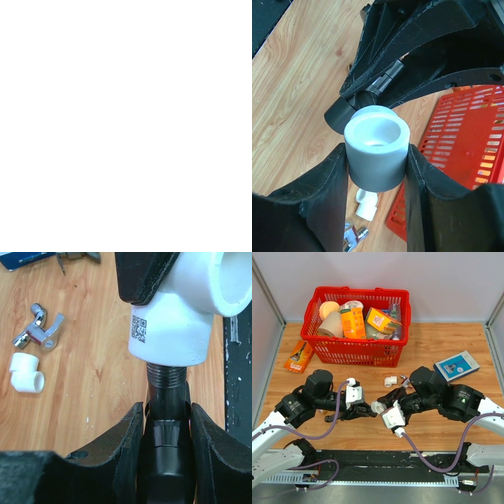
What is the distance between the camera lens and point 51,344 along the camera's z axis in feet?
1.405

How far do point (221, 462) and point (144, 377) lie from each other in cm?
32.7

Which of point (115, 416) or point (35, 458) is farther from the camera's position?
point (115, 416)

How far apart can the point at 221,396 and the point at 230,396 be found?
0.015 m

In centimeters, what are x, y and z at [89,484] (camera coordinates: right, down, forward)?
(-0.7, 2.2, 5.2)

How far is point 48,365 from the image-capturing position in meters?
0.430

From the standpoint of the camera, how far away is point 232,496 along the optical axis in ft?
0.176

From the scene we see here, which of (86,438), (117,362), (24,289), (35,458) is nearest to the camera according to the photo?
(35,458)

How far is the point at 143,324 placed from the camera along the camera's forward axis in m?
0.097

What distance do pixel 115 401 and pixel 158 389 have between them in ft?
0.900

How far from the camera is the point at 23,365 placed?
1.310ft

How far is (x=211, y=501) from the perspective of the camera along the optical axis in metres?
0.076

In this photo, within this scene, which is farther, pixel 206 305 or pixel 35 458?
pixel 206 305

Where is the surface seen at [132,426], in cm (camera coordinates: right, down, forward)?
(0.3, 2.1, 10.5)

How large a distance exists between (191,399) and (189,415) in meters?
0.241

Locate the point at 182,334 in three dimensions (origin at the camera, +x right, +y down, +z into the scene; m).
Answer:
(0.022, -0.017, 0.092)

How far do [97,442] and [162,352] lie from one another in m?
0.042

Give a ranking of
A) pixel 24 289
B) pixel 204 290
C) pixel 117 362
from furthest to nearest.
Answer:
pixel 24 289, pixel 117 362, pixel 204 290

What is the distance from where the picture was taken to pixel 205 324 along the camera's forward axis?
0.305 ft

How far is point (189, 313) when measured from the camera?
8.8cm

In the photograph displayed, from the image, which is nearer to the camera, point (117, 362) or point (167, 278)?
point (167, 278)

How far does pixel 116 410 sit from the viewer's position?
38.4 cm
